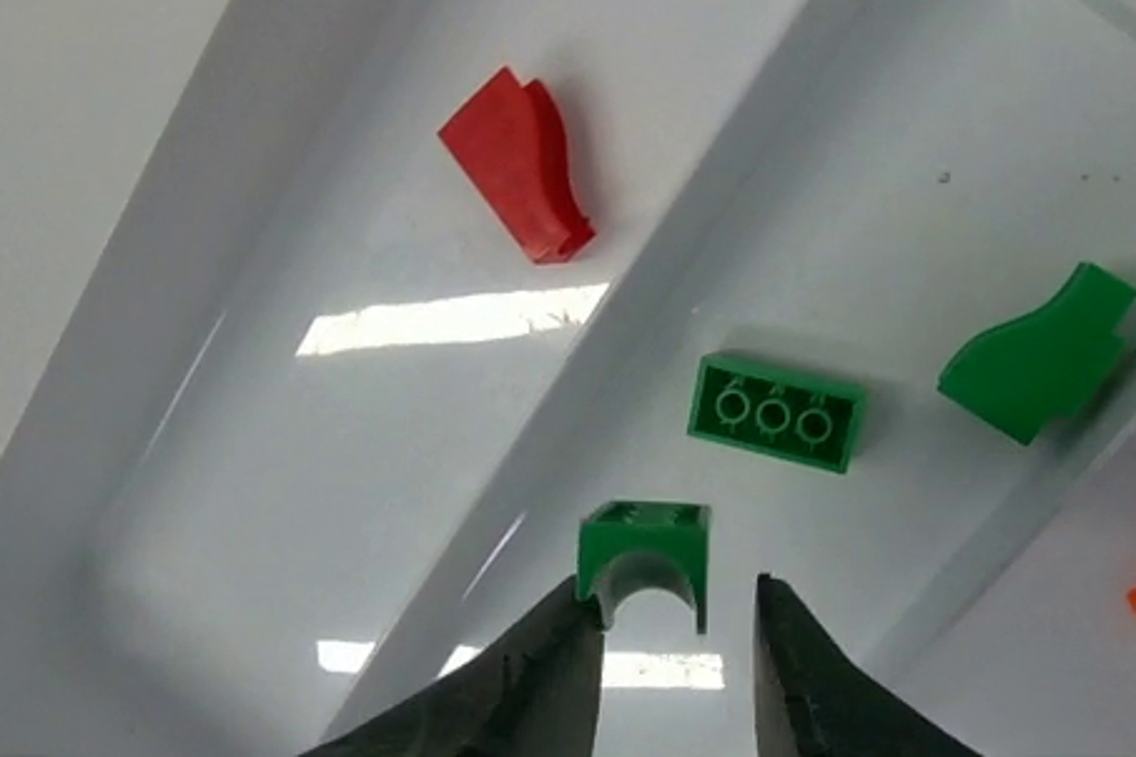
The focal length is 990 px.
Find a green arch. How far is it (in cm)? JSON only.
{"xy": [643, 550], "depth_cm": 15.0}
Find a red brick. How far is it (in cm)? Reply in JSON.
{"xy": [520, 164], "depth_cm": 18.6}
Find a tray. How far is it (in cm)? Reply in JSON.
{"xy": [214, 560], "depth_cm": 24.1}
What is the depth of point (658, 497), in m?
0.21
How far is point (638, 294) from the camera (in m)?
0.18
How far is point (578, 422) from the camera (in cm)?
20.4
